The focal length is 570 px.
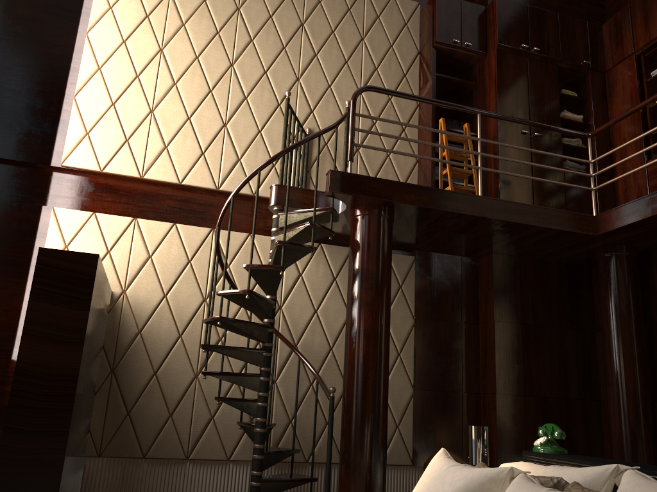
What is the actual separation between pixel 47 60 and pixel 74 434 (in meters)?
3.04

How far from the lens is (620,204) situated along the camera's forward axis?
5294 millimetres

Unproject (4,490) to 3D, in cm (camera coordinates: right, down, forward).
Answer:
(-156, 118, 275)

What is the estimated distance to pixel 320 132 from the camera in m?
4.04

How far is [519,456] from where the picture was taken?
184 inches

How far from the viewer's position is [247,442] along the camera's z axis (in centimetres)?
429

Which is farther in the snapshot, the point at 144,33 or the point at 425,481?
the point at 144,33

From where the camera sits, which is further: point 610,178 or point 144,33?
point 610,178

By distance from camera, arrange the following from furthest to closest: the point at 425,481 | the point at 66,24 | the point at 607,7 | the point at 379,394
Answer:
the point at 607,7
the point at 66,24
the point at 379,394
the point at 425,481

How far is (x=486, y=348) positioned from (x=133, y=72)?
3.82m

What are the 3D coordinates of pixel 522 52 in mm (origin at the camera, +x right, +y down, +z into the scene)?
(1863, -1857, 5462)

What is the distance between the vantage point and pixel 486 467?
2.18m

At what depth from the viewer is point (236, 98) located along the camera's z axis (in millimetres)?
4953

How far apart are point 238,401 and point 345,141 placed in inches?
83.4

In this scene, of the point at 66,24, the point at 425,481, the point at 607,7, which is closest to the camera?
the point at 425,481

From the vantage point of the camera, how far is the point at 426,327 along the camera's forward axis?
16.3ft

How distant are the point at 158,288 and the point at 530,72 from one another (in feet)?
13.0

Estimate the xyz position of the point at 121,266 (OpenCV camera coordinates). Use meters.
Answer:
(-1.58, 0.15, 4.33)

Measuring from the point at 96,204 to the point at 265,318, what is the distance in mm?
1693

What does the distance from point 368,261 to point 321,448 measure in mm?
1594

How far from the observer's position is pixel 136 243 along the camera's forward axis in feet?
14.5

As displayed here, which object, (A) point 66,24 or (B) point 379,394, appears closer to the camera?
(B) point 379,394

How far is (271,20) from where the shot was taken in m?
5.25
